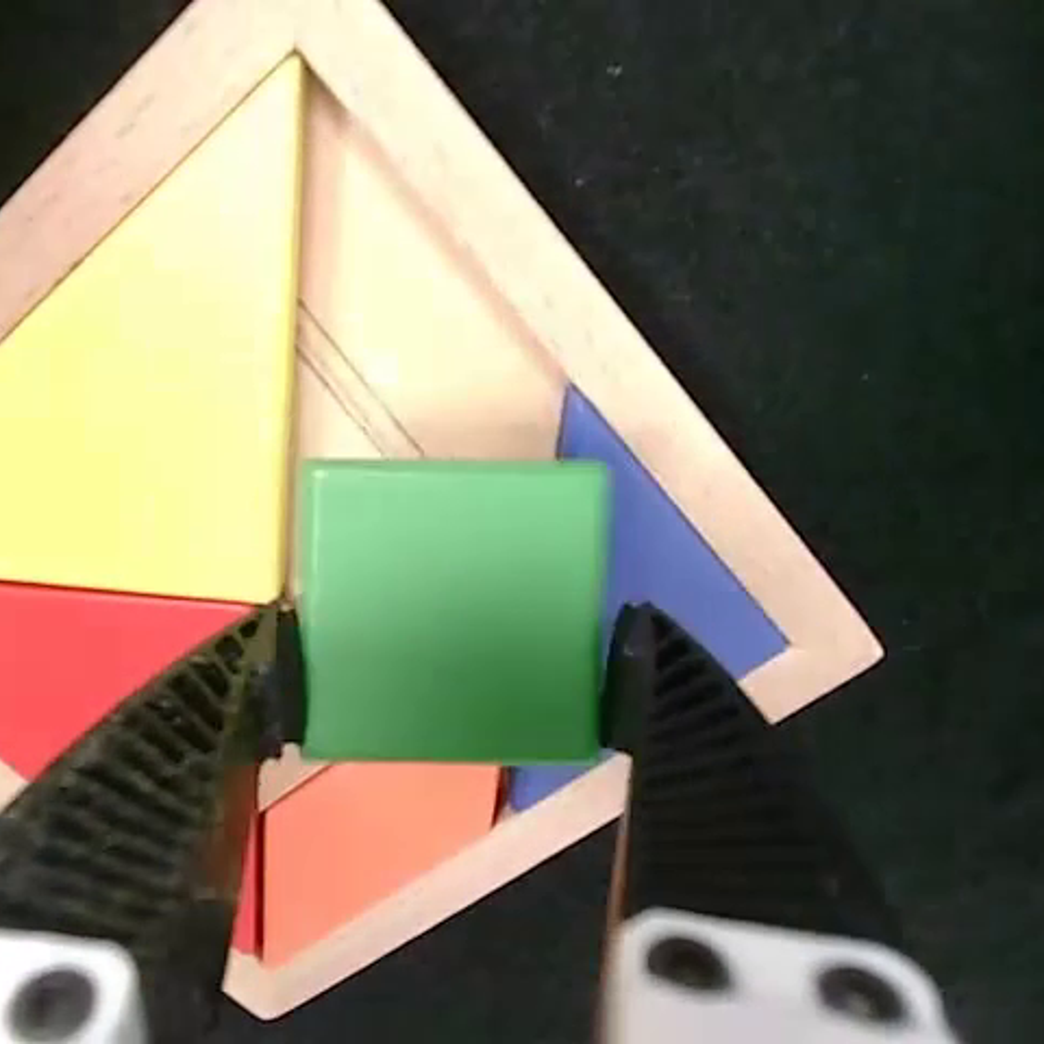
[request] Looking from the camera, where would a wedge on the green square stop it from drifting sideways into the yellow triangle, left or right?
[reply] left
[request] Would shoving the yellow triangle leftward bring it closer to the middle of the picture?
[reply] no
